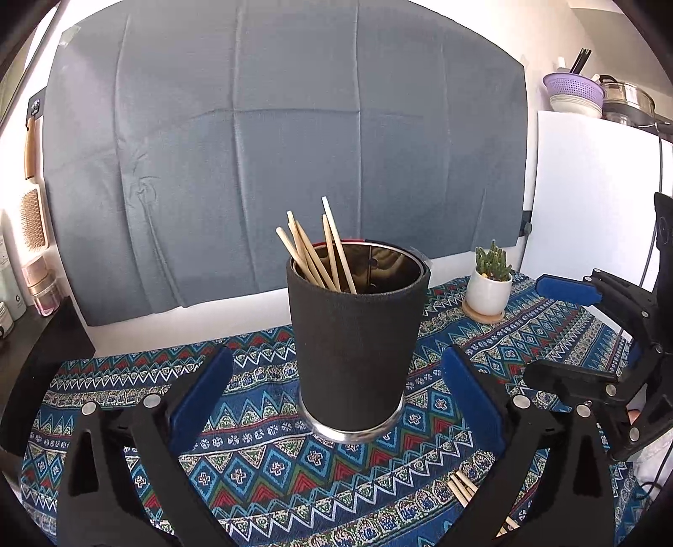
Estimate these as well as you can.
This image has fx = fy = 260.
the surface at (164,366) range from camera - 280 millimeters
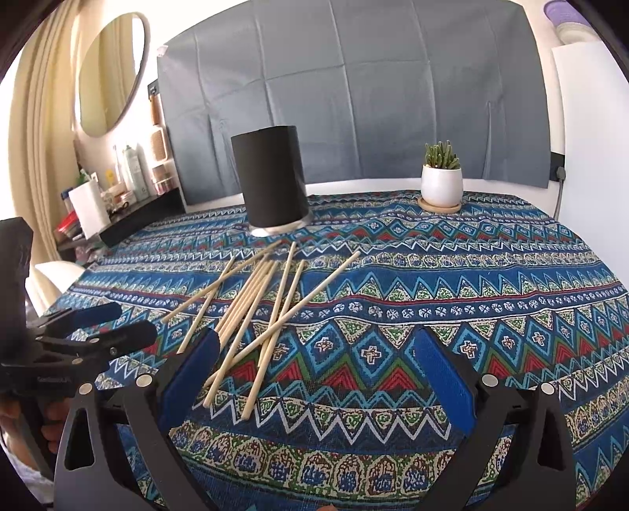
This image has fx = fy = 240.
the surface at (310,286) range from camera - 243 millimeters
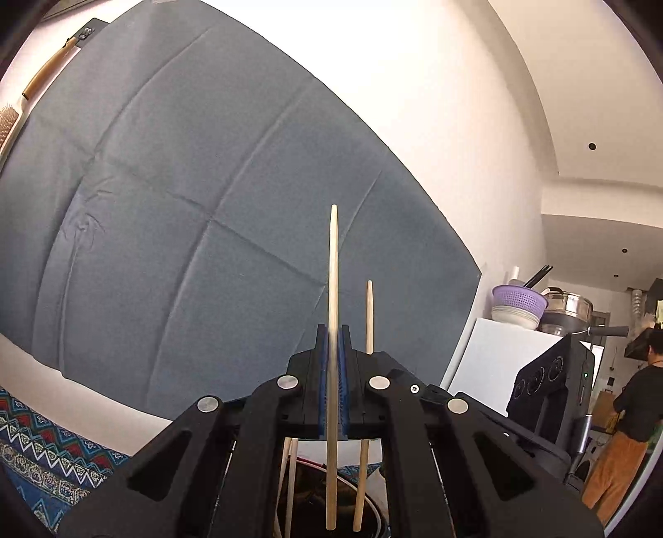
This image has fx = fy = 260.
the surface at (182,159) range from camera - 268 millimeters
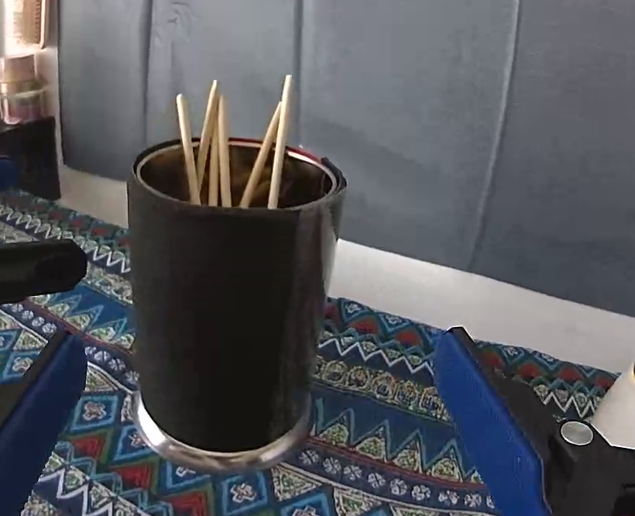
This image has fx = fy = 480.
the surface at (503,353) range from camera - 380 millimeters
